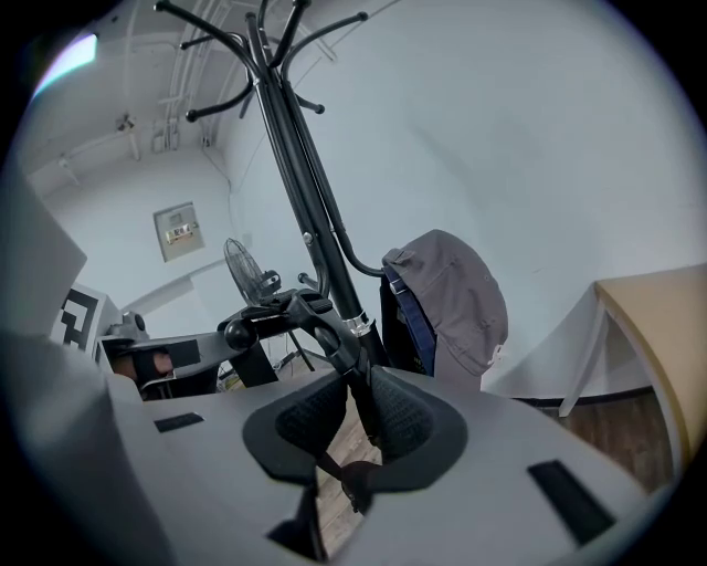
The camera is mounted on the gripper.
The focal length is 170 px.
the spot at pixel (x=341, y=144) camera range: 65.9 cm
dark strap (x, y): (x=351, y=376)
